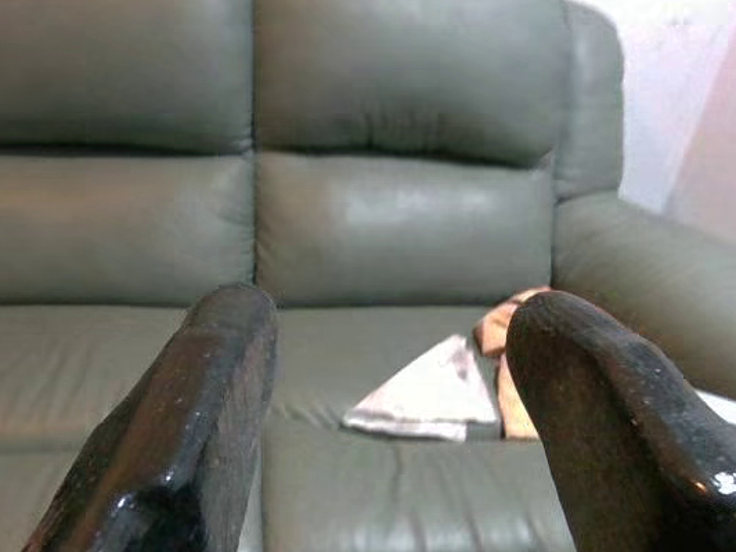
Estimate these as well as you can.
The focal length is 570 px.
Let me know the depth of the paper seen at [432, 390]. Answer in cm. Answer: 71.4 centimetres.
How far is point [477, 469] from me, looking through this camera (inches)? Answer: 23.5 inches, roughly.
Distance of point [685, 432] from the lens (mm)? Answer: Somewhere near 62 millimetres.
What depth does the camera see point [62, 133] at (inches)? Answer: The camera is 32.6 inches from point [62, 133].
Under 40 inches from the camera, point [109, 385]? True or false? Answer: true
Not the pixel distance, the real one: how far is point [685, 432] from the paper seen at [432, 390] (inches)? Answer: Around 26.2 inches.
